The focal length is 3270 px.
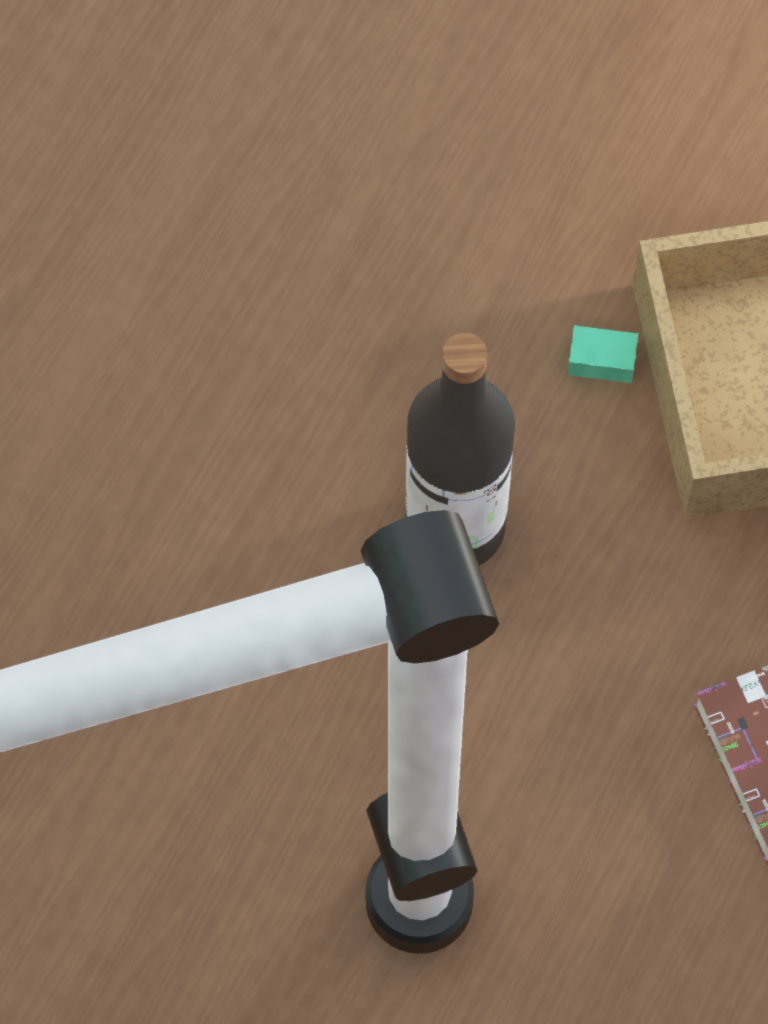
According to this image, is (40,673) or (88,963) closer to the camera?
(40,673)

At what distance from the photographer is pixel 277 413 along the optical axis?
251.2cm

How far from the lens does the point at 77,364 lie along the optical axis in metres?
2.528

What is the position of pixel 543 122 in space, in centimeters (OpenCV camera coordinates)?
(12.7, -31.1, 261.1)

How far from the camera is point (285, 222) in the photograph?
2576 mm

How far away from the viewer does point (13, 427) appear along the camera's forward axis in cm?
250.7

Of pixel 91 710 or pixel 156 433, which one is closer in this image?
pixel 91 710

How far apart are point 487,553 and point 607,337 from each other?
19.9cm

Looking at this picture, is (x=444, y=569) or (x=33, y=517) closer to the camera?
(x=444, y=569)

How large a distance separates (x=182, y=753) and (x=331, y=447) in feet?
0.881

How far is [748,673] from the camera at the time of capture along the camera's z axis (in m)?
2.402

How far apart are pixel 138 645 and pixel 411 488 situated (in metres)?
0.573

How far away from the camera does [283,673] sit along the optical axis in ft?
7.972

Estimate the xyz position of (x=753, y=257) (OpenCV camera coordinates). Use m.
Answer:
(0.284, -0.196, 2.520)

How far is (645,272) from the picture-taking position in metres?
2.482

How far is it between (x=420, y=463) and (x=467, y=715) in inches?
8.57

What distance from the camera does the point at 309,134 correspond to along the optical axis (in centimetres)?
260.6
